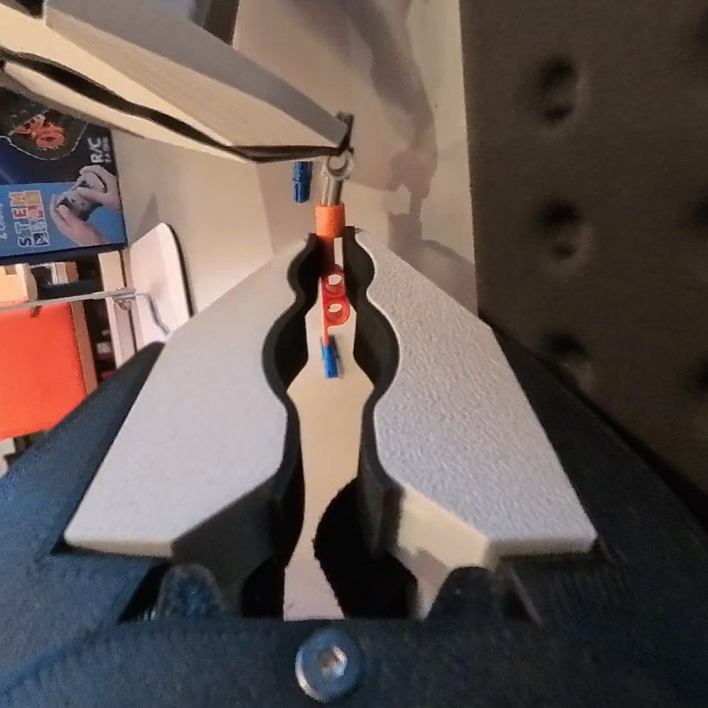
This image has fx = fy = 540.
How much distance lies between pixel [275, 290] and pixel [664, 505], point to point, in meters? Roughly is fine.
approximately 0.07 meters

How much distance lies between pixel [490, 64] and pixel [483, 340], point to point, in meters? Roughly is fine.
approximately 0.05 meters

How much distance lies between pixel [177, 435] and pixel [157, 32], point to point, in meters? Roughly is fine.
approximately 0.08 meters

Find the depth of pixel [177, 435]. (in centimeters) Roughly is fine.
approximately 8 centimeters

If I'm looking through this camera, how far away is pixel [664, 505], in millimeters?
approximately 72 millimeters

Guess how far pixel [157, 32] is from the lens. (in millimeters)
approximately 101 millimeters

